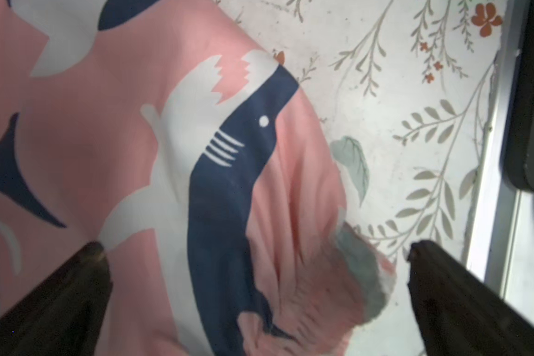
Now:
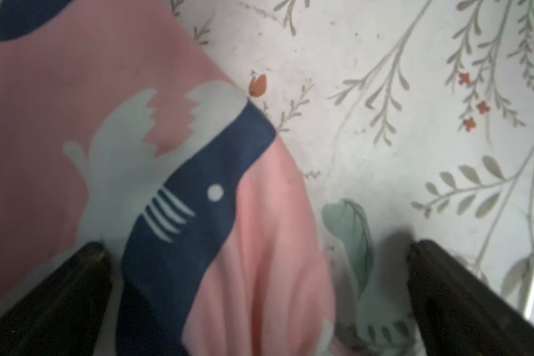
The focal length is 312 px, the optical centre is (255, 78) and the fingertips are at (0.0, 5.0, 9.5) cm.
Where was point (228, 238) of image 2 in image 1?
[272, 154]
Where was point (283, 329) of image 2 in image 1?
[312, 214]
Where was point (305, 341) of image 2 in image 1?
[327, 222]
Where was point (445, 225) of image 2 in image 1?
[417, 150]
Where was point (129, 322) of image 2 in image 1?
[196, 231]
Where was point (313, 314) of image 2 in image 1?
[332, 203]
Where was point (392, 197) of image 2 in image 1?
[379, 133]
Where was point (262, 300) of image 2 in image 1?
[297, 197]
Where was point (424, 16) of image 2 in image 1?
[393, 4]
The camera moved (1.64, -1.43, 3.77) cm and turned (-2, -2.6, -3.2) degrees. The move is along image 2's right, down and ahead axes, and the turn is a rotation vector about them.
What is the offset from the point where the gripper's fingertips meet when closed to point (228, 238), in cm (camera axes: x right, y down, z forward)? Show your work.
Match in image 1: (272, 154)
Lens distortion: small
With the camera's turn undone = (272, 154) rotated by (2, 2.6, 3.2) degrees = (282, 144)
Shift in y = 144 − 238 = -94 px
Pixels from centre = 144 − 78 = 66 px
Depth = (focal length × move down − pixels from centre × move ahead) ÷ shift = (312 × (-1.43) − 66 × 3.77) ÷ (-94) = (-446.16 − 248.82) ÷ (-94) = -694.98 ÷ (-94) = 7.4 cm
Right of the camera ≈ -0.6 cm
Down from the camera ≈ 3.6 cm
From the fingertips = (right, down, depth) − fingertips = (-0.6, 3.6, 7.4) − (0.0, 5.0, 9.5) = (-0.6, -1.4, -2.1) cm
If I closed now, would that point be between the fingertips? no
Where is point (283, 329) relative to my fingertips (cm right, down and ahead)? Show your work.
Match in image 1: (312, 214)
Lens distortion: small
With the camera's turn undone = (312, 214) rotated by (2, 2.6, 3.2) degrees = (318, 206)
Shift in y = 206 − 329 = -123 px
Pixels from centre = 206 − 78 = 128 px
Depth = (focal length × move down − pixels from centre × move ahead) ÷ shift = (312 × (-1.43) − 128 × 3.77) ÷ (-123) = (-446.16 − 482.56) ÷ (-123) = -928.72 ÷ (-123) = 7.6 cm
Right of the camera ≈ 0.7 cm
Down from the camera ≈ 5.7 cm
From the fingertips = (right, down, depth) − fingertips = (0.7, 5.7, 7.6) − (0.0, 5.0, 9.5) = (0.7, 0.7, -1.9) cm
If I closed now, would that point be between the fingertips? yes
